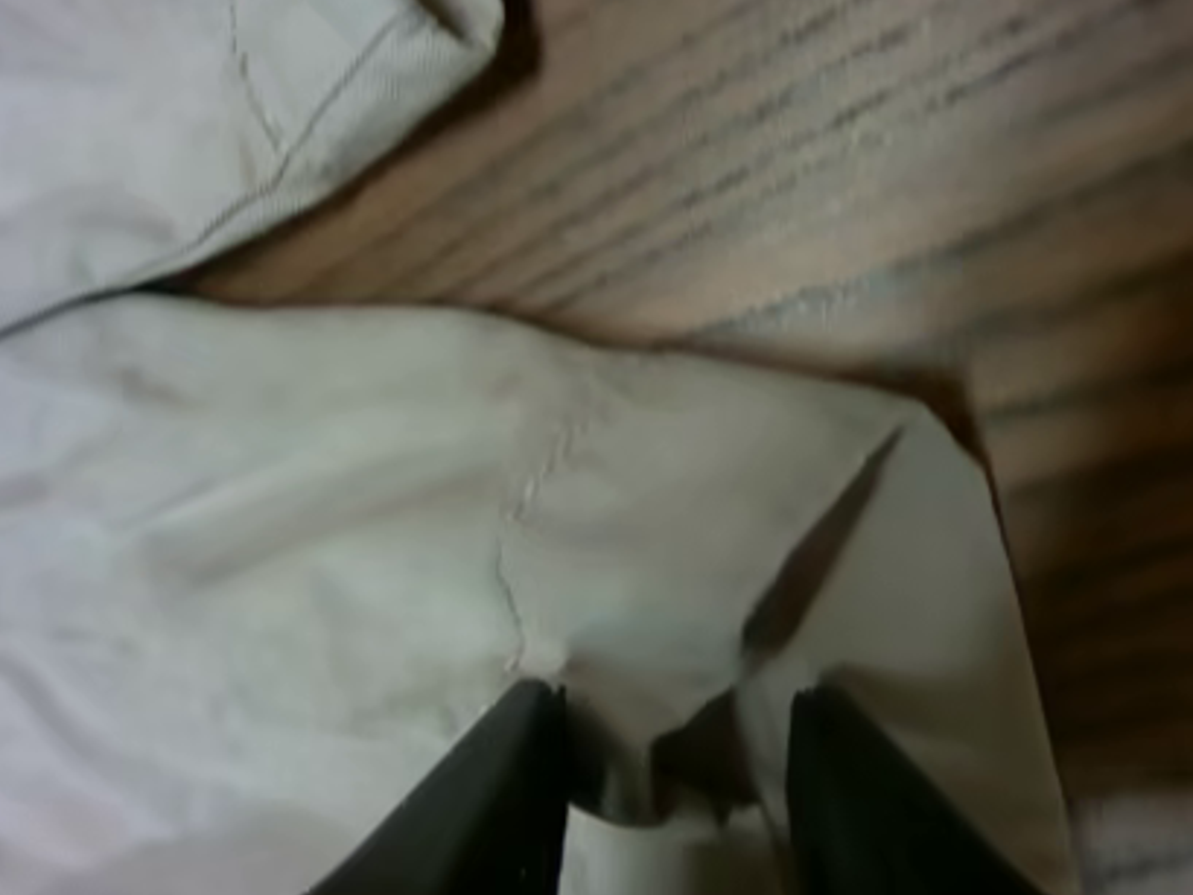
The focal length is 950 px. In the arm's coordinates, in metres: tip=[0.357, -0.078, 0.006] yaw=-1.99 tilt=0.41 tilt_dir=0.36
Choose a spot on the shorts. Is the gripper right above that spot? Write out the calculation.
Shorts: pixel (132, 537)
Where the gripper would land: (695, 697)
Gap right in the image: about -0.082 m
Gap up in the image: about 0.008 m
Image right, in the arm's axes = (cos(yaw), sin(yaw)) = (cos(-1.99), sin(-1.99)) = (-0.407, -0.913)
Image up, in the arm's axes = (-sin(yaw), cos(yaw)) = (0.913, -0.407)
Move = gap right * image right + gap up * image up = -0.082 * (-0.407, -0.913) + 0.008 * (0.913, -0.407) = (0.041, 0.072) m
New position = tip + move = (0.357, -0.078) + (0.041, 0.072) = (0.398, -0.006) m
Distance to move = sqrt(0.041^2 + 0.072^2) = 0.083 m
Lined up (within 0.02 m)? 0.083 >= 0.02, so no
